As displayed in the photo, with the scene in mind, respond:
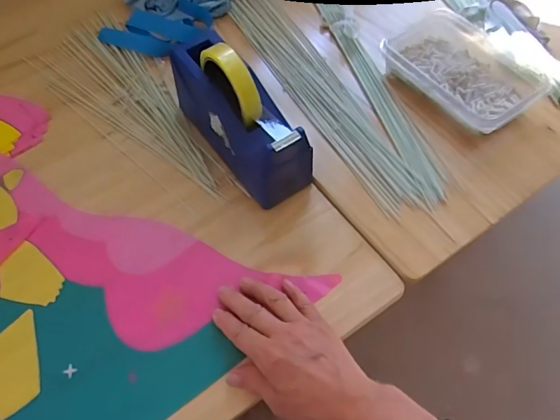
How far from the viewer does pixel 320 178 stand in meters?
0.520

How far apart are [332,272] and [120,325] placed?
0.748 feet

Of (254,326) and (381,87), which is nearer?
(254,326)

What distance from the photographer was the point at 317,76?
1.955 feet

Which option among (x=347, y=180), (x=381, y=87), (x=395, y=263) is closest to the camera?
(x=395, y=263)

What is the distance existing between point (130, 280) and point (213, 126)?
19.4cm

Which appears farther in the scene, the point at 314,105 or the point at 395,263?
the point at 314,105

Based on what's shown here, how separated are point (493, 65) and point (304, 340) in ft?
1.394

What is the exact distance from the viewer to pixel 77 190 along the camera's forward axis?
517 millimetres

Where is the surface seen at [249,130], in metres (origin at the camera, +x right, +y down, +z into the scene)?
(-0.034, -0.087, 0.476)

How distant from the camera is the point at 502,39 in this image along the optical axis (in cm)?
61.4

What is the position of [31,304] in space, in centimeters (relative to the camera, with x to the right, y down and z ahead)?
(-26.6, 10.1, 45.0)

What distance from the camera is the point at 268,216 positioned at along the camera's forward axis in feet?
1.655

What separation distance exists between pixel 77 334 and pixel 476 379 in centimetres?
78.4

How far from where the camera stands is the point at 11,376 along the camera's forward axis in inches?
16.17

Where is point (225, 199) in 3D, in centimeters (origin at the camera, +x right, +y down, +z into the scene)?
(-6.5, -1.2, 51.4)

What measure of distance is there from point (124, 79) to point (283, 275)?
35.2 cm

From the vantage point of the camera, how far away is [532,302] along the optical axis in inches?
39.40

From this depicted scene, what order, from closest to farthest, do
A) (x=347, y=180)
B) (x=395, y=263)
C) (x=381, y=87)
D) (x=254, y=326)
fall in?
(x=254, y=326), (x=395, y=263), (x=347, y=180), (x=381, y=87)

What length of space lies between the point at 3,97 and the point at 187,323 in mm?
420

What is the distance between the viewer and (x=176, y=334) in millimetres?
443

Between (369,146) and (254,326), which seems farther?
(369,146)

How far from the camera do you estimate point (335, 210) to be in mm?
507
